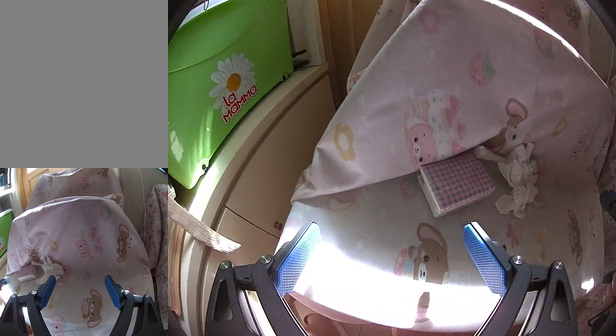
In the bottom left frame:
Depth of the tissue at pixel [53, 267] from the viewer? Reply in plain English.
The depth is 223 mm.
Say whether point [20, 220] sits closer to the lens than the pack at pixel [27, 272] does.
Yes
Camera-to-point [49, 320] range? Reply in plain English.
Roughly 124 mm.
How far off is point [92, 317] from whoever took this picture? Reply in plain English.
Roughly 132 mm.
